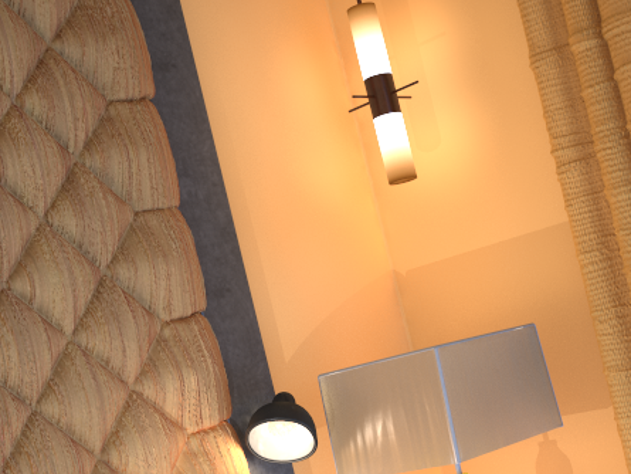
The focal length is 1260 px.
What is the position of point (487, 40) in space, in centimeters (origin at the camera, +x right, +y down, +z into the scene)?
(51, -57, 376)

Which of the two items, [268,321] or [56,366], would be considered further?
[268,321]

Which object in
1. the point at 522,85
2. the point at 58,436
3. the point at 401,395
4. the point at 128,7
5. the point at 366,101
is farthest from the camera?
the point at 366,101

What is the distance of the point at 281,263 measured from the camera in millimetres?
3699

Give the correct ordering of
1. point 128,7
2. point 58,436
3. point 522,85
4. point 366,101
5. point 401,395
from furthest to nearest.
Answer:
point 366,101
point 522,85
point 128,7
point 401,395
point 58,436

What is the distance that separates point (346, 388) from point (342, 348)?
0.49 metres

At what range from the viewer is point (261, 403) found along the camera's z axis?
11.2 ft

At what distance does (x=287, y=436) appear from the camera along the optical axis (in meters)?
3.29

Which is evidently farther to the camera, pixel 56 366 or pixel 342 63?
pixel 342 63

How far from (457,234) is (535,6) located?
773 mm

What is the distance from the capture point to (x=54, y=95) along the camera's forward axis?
123 inches

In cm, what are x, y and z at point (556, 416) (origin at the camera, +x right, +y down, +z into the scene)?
(66, 49, 342)

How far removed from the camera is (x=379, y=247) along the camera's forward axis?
13.3 feet

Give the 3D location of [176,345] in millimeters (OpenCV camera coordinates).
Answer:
(-356, 278, 3216)

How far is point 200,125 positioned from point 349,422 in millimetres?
921

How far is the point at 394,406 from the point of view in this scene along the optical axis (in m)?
3.20

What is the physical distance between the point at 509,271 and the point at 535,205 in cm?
22

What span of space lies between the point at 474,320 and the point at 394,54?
0.87 meters

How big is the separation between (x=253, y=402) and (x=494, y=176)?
1.01 meters

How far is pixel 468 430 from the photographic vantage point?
3.12 m

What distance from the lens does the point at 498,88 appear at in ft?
12.3

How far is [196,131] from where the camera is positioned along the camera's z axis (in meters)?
3.51
